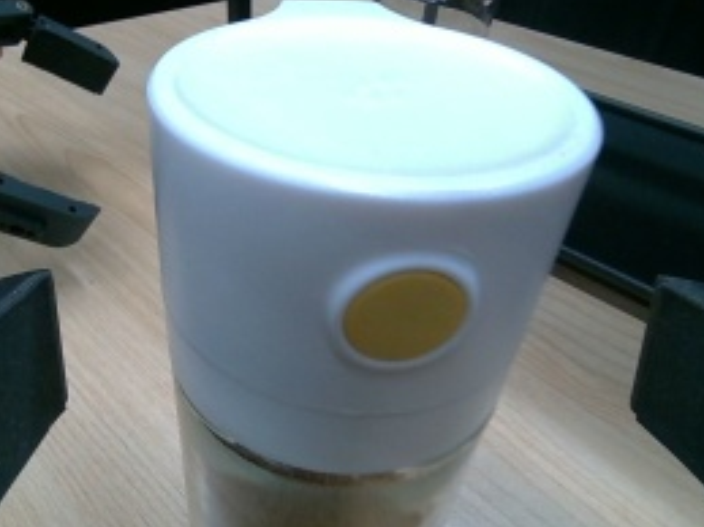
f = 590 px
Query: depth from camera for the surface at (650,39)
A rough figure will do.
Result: 81 inches.
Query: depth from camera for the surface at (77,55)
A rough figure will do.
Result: 9 inches.
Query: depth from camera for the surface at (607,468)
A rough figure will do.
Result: 7 inches.
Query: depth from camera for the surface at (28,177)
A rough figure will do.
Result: 11 inches.
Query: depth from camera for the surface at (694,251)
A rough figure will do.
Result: 10 inches.
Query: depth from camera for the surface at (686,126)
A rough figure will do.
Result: 14 inches.
